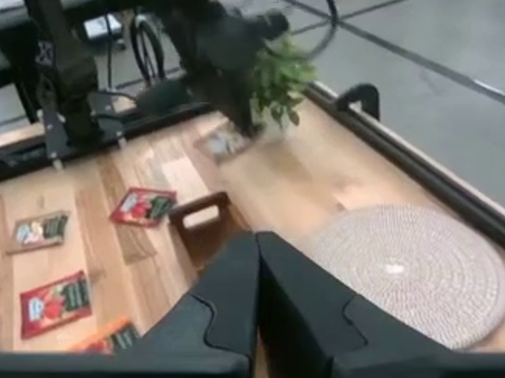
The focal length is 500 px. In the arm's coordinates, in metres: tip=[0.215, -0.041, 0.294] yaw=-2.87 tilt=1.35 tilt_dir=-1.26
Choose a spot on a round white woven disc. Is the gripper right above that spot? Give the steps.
Round white woven disc: pixel (401, 253)
Where the gripper would land: below the picture
Error right in the picture ≈ 0.142 m
Error up in the picture ≈ 0.291 m
Picture right, in the arm's axes = (cos(yaw), sin(yaw)) = (cos(-2.87), sin(-2.87)) = (-0.963, -0.268)
Picture up, in the arm's axes = (-sin(yaw), cos(yaw)) = (0.268, -0.963)
Move = error right * picture right + error up * picture up = 0.142 * (-0.963, -0.268) + 0.291 * (0.268, -0.963) = (-0.059, -0.318) m
Goal = tip + move = (0.215, -0.041) + (-0.059, -0.318) = (0.156, -0.359) m
Length of the move = sqrt((-0.059)^2 + (-0.318)^2) = 0.323 m
Lined up (within 0.02 m)? 0.323 >= 0.02, so no
